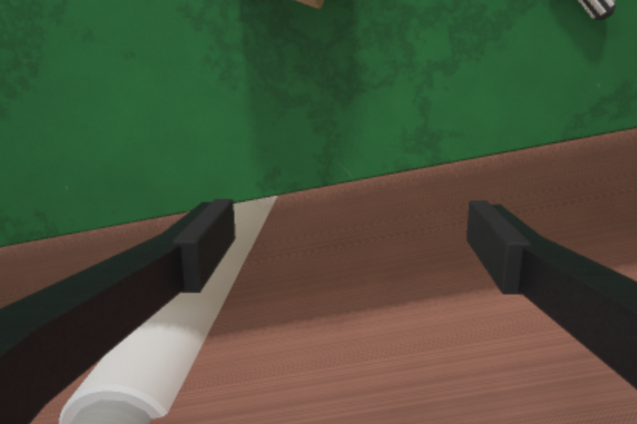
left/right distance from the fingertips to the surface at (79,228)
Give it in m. 0.195 m to the left
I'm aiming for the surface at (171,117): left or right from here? Left
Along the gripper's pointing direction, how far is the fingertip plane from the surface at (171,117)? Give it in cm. 13.3 cm
